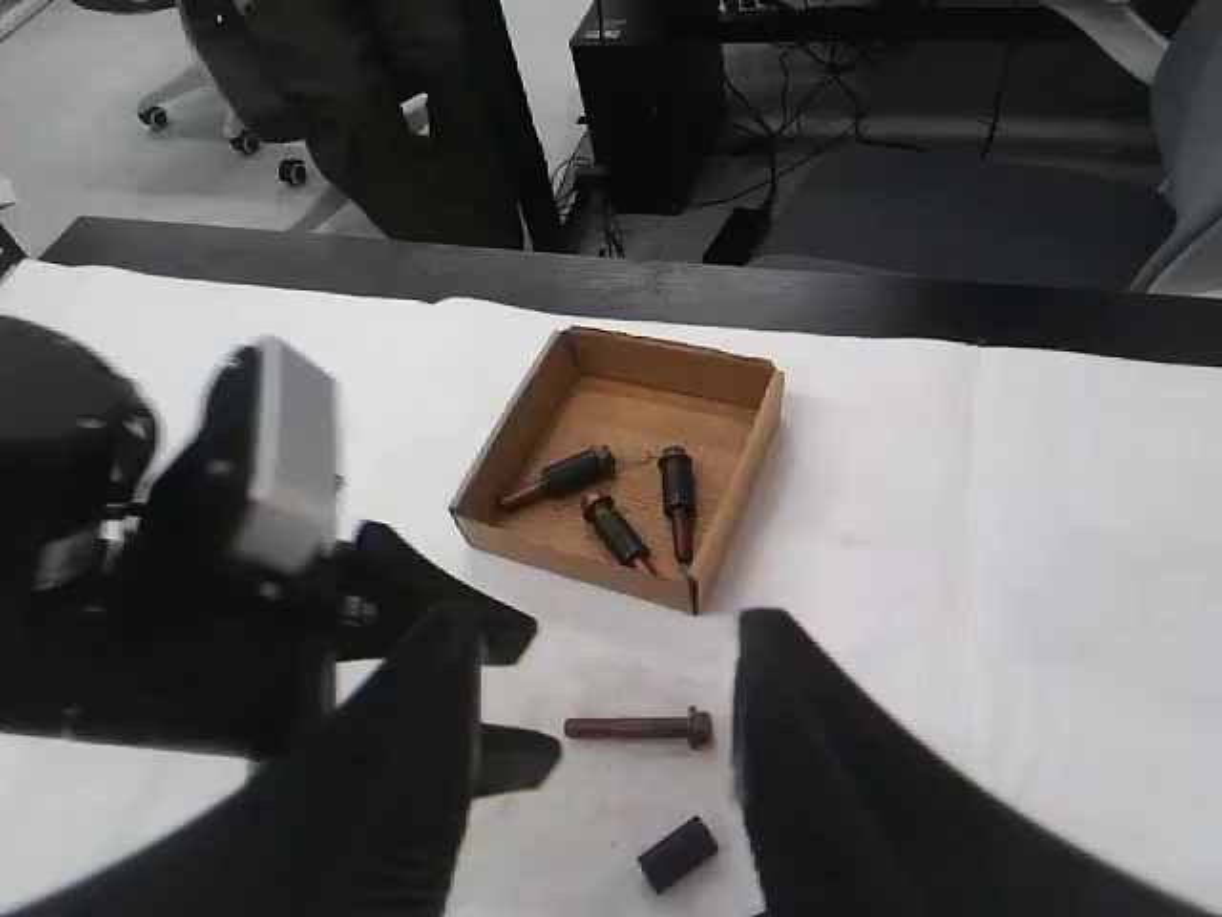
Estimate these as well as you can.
Q: How broad is the cardboard box? I need it in centimeters.
A: 15.7
Q: Roughly how far is the bolt near 694,726 from the short black metal sleeve near 592,467 in the actual scene? I need it in centimeters.
A: 17.2
